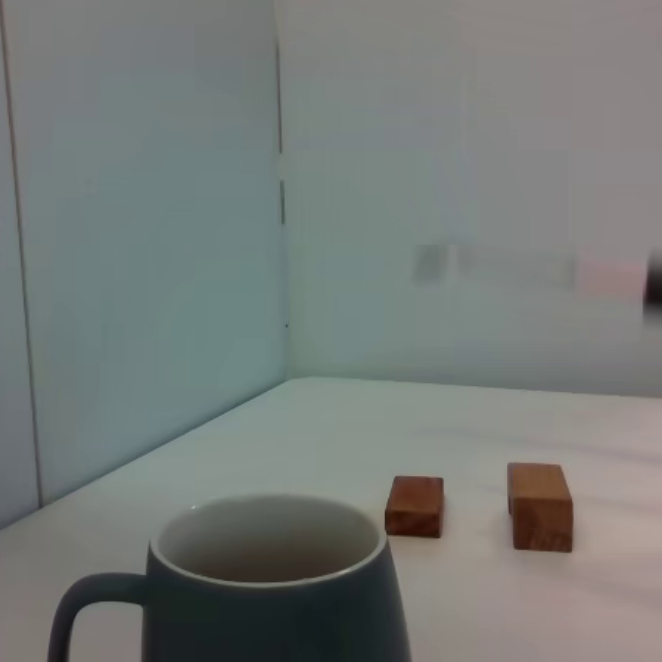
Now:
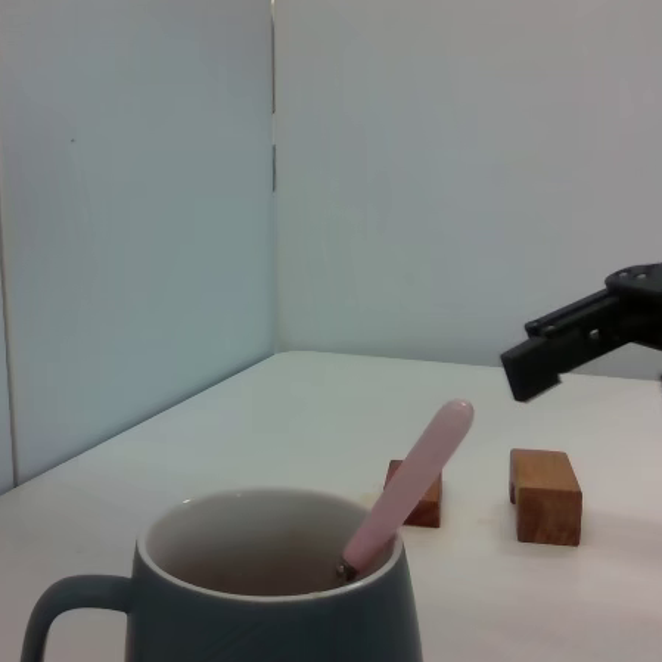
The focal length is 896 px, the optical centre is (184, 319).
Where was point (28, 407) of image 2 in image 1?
[51, 432]
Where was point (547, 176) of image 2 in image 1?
[544, 203]
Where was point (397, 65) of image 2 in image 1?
[397, 101]
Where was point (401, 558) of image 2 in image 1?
[385, 549]
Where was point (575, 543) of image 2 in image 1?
[568, 549]
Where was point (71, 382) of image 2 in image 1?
[91, 408]
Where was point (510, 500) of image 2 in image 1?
[508, 511]
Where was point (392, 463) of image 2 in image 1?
[396, 479]
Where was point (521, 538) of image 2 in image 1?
[516, 546]
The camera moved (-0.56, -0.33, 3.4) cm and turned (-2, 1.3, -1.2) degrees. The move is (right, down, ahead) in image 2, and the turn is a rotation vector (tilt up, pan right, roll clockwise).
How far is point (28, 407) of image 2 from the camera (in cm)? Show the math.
In image 1: (51, 432)
Lens distortion: small
Corrected for the turn = (51, 432) rotated by (2, -1.3, 1.2) degrees = (29, 398)
Shift in y = 398 - 407 = -9 px, too small to triangulate
Estimated depth: about 55.9 cm
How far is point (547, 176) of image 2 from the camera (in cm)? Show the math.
In image 1: (544, 203)
Lens distortion: small
Corrected for the turn = (544, 203) rotated by (2, -1.3, 1.2) degrees = (525, 180)
Shift in x = 525 - 547 = -22 px
Pixels from centre = 525 - 184 = 341 px
Depth = (focal length * move right - pixels from centre * move ahead) / shift = (896 * (-0.56) - 341 * 3.4) / (-22) = (-501.76 - 1159.4) / (-22) = -1661.16 / (-22) = 75.5 cm
